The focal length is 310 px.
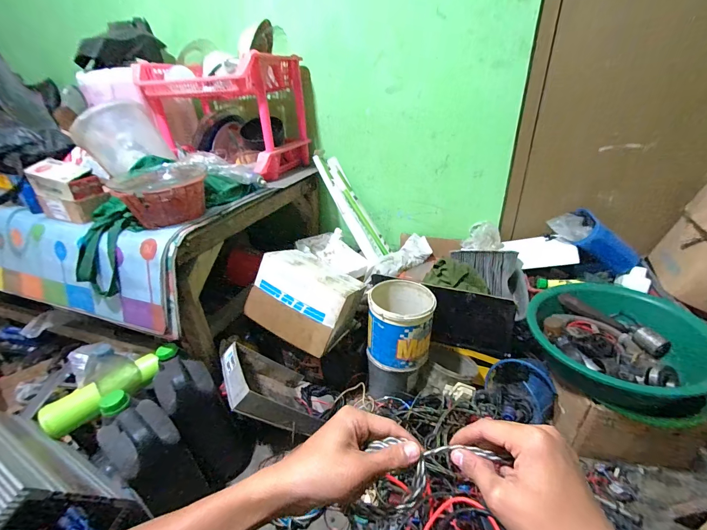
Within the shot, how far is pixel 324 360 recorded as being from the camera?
100.3 centimetres

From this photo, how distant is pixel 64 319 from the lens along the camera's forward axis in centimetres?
107.9

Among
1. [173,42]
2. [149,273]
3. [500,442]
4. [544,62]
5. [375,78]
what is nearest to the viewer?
[500,442]

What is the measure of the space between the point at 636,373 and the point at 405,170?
88.4cm

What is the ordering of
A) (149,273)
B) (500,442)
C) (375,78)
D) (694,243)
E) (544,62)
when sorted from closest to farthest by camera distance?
(500,442)
(149,273)
(694,243)
(544,62)
(375,78)

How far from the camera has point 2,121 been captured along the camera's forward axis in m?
1.27

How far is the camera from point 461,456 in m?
0.29

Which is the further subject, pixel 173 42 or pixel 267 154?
pixel 173 42

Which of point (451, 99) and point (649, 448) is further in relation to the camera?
point (451, 99)

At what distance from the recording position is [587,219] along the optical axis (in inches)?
37.23

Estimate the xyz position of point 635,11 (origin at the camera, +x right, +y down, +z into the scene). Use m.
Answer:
(0.719, -0.645, 0.798)

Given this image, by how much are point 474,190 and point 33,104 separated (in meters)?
1.85

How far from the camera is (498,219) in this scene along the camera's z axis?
1.13 meters

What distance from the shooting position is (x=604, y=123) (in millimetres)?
923

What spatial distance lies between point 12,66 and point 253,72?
1.20 meters

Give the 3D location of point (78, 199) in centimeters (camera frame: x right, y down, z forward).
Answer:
(-68.9, -16.5, 78.6)

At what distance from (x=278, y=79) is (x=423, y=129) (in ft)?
1.73

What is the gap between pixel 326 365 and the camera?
1002mm

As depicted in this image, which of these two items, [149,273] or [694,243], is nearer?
[149,273]

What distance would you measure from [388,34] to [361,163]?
0.41 meters

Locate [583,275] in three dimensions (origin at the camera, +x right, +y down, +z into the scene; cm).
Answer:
(74.6, 3.2, 101.7)

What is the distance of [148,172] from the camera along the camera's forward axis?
80.4cm

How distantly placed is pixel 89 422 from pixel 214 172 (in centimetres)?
72.7
